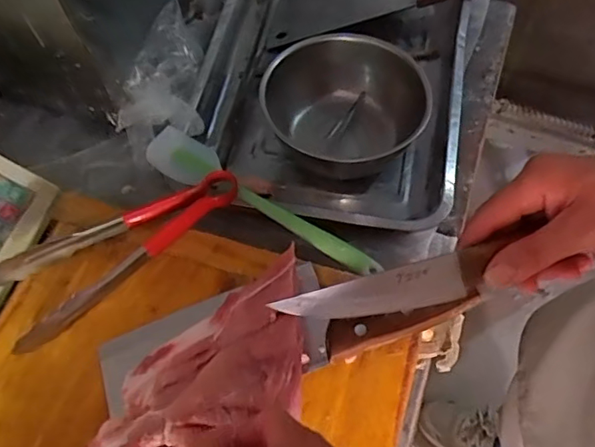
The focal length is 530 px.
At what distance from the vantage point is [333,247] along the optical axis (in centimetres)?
47.5

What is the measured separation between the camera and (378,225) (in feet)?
1.62

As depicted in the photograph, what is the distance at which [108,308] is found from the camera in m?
0.46

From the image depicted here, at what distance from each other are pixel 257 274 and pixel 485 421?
3.005 ft

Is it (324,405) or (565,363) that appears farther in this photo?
(565,363)

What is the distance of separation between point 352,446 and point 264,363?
10.1cm

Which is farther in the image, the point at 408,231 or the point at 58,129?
the point at 58,129

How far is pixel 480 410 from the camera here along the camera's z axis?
1186 millimetres

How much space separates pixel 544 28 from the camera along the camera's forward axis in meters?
0.84

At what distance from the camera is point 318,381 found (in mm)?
422

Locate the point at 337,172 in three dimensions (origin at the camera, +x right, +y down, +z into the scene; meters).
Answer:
(0.040, -0.051, 0.527)

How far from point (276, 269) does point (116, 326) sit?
0.15 m

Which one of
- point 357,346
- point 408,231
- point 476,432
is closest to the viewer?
point 357,346

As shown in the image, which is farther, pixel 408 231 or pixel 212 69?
pixel 212 69

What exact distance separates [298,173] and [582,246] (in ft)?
0.95

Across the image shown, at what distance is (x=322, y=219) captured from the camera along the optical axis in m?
0.50

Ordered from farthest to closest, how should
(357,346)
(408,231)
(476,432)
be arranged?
(476,432) → (408,231) → (357,346)

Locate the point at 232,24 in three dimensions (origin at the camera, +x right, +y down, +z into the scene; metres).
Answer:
(-0.078, -0.242, 0.645)

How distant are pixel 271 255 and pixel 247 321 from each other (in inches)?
3.22

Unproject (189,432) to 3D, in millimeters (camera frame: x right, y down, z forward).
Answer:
(-71, 138, 351)

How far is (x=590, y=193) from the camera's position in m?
0.33

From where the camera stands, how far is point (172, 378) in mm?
409

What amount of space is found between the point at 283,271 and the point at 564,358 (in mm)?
432
